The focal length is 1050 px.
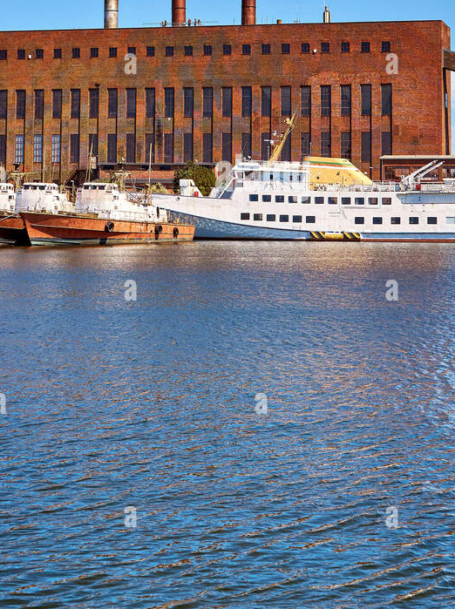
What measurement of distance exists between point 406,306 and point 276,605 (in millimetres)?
34380

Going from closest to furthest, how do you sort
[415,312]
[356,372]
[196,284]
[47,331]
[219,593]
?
1. [219,593]
2. [356,372]
3. [47,331]
4. [415,312]
5. [196,284]

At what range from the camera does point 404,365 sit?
95.1ft

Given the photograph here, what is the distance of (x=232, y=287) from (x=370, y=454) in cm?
3598

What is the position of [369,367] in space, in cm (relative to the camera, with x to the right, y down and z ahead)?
(384, 170, 2862)

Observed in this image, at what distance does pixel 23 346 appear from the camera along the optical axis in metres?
32.4

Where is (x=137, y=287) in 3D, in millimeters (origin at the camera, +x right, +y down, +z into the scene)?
(-4629, -863, 54291)

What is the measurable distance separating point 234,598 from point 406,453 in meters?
7.25

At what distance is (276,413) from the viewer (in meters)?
22.3

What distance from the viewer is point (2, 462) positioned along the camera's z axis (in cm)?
1813

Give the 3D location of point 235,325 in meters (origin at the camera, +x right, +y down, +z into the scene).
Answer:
(0.30, 0.75, 38.29)

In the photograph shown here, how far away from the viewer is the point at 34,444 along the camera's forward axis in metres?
19.3

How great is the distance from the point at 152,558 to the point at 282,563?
1651 mm

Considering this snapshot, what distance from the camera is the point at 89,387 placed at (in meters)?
25.3

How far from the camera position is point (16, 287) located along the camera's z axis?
53106 millimetres

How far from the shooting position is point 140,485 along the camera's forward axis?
16729 mm

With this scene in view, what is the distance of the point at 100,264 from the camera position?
73.5m

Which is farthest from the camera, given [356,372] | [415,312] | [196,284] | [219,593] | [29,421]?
[196,284]

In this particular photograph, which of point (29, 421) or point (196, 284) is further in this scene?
point (196, 284)

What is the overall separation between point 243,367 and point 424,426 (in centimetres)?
847

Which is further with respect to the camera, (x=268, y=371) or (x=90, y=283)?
(x=90, y=283)

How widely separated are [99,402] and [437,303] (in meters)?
26.3

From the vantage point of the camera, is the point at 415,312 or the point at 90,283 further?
the point at 90,283
